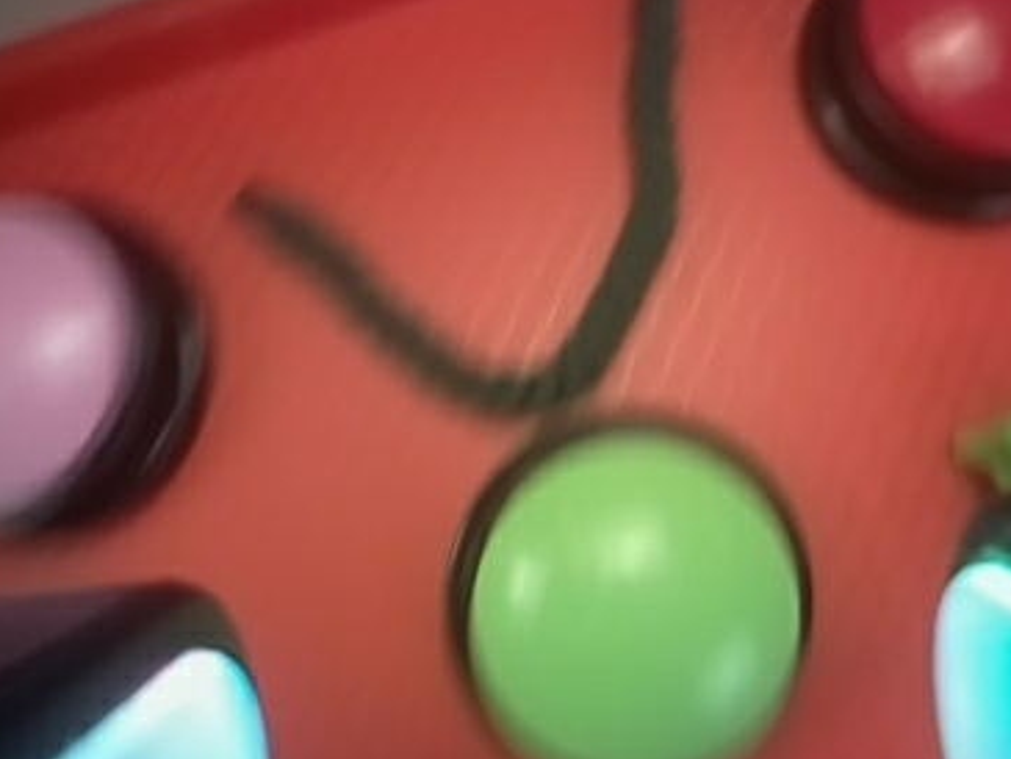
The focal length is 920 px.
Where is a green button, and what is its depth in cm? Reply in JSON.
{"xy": [635, 630], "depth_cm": 19.9}
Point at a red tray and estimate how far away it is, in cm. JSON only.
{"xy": [414, 70], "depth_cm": 24.9}
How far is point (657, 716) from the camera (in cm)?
19.7
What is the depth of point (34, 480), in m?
0.20
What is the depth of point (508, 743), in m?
0.22
